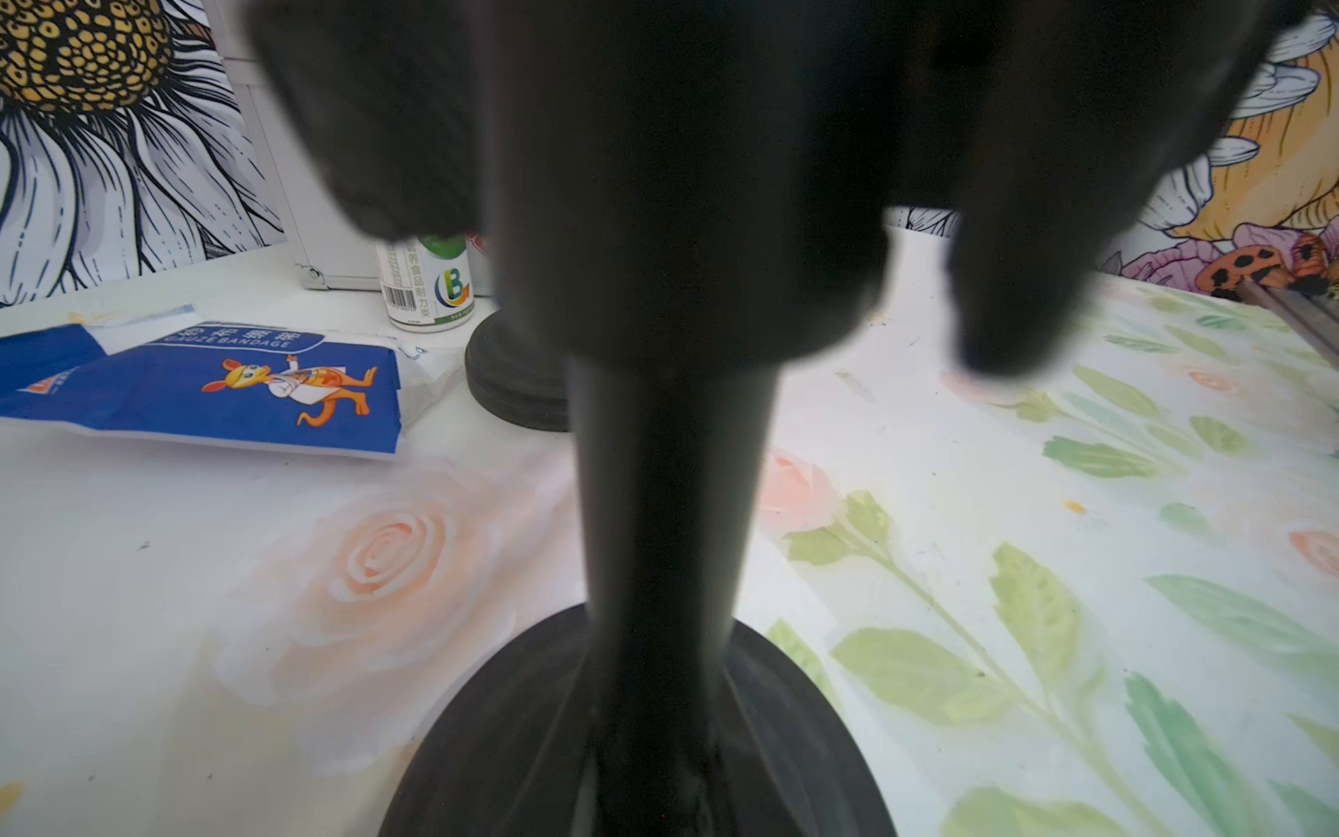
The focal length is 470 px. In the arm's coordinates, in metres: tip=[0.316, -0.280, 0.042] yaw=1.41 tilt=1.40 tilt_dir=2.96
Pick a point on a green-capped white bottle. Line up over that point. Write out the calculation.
Green-capped white bottle: pixel (427, 287)
Going straight down, the gripper lands at: (641, 763)
Offset right in the image ≈ -0.129 m
Offset up in the image ≈ 0.209 m
Image right, in the arm's axes = (cos(yaw), sin(yaw)) = (cos(1.41), sin(1.41)) = (0.160, 0.987)
Image up, in the arm's axes = (-sin(yaw), cos(yaw)) = (-0.987, 0.160)
Move = offset right · image right + offset up · image up = -0.129 · (0.160, 0.987) + 0.209 · (-0.987, 0.160) = (-0.227, -0.094) m
New position = tip + move = (0.316, -0.280) + (-0.227, -0.094) = (0.089, -0.374) m
Length of the move = √((-0.227)² + (-0.094)²) = 0.246 m
Already lined up (within 0.02 m)? 0.246 ≥ 0.02, so no
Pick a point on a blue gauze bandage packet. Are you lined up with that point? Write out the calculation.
Blue gauze bandage packet: pixel (217, 384)
Going straight down, the gripper lands at: (641, 763)
Offset right in the image ≈ -0.167 m
Offset up in the image ≈ 0.103 m
Image right, in the arm's axes = (cos(yaw), sin(yaw)) = (cos(1.41), sin(1.41)) = (0.160, 0.987)
Image up, in the arm's axes = (-sin(yaw), cos(yaw)) = (-0.987, 0.160)
Move = offset right · image right + offset up · image up = -0.167 · (0.160, 0.987) + 0.103 · (-0.987, 0.160) = (-0.128, -0.148) m
New position = tip + move = (0.316, -0.280) + (-0.128, -0.148) = (0.188, -0.428) m
Length of the move = √((-0.128)² + (-0.148)²) = 0.196 m
Lined up (within 0.02 m)? 0.196 ≥ 0.02, so no
